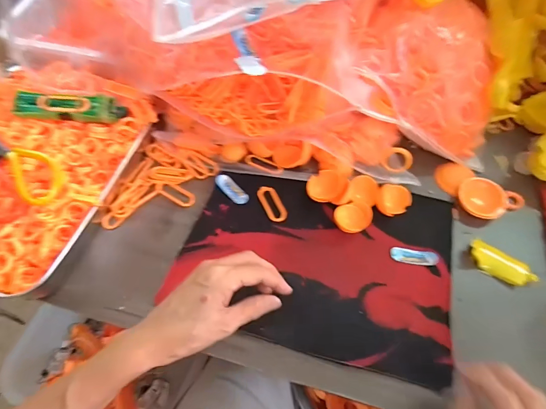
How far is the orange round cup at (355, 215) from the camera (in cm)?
43.0
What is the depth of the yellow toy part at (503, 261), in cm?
41.2
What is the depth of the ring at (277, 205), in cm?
45.9
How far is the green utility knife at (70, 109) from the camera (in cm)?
43.3
